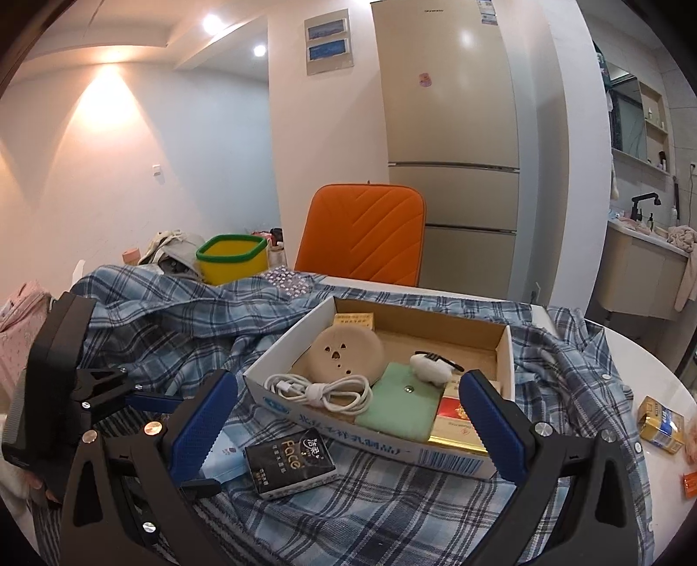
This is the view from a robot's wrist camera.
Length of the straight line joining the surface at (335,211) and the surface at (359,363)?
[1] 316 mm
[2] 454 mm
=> [2] 454 mm
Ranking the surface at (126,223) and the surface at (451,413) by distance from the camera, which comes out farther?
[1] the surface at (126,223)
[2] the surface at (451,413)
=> [1] the surface at (126,223)
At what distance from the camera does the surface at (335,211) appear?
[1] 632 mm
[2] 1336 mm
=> [1] 632 mm
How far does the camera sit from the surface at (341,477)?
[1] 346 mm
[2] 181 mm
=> [2] 181 mm
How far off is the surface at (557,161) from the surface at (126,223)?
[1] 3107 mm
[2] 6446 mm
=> [1] 3107 mm
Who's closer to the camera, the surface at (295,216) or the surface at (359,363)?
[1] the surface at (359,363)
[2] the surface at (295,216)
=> [1] the surface at (359,363)
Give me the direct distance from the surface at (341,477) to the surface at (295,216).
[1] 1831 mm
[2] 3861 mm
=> [1] 1831 mm
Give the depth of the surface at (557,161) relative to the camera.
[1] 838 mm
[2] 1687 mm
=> [1] 838 mm
